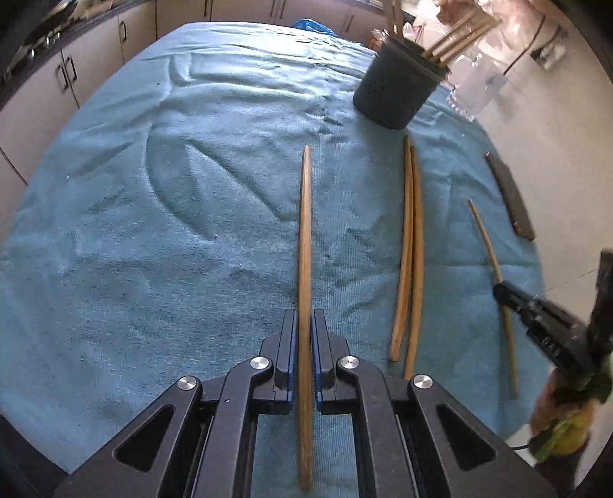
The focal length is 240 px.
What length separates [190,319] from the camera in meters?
0.118

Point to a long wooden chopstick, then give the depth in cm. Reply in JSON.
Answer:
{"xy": [305, 230], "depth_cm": 15.0}

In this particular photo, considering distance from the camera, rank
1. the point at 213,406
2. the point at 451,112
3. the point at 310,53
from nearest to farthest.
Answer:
the point at 213,406 → the point at 310,53 → the point at 451,112

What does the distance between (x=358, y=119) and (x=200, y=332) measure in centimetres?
24.8

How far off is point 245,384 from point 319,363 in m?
0.029

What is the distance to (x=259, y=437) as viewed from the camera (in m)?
0.101

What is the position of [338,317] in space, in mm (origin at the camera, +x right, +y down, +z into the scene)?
(20, 38, 140)

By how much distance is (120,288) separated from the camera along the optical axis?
0.110 metres

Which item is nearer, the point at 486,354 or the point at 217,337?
the point at 217,337

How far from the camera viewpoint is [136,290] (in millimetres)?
113

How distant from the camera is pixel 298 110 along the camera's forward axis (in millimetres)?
203

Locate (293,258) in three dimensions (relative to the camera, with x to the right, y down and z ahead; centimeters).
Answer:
(-0.7, 0.2, 14.7)

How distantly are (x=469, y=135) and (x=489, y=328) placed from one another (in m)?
0.347

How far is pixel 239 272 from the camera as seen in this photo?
0.442 feet

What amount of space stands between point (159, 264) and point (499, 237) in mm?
354

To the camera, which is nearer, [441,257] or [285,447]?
[285,447]

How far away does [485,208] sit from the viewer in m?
0.237

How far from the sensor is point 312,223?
0.524 ft
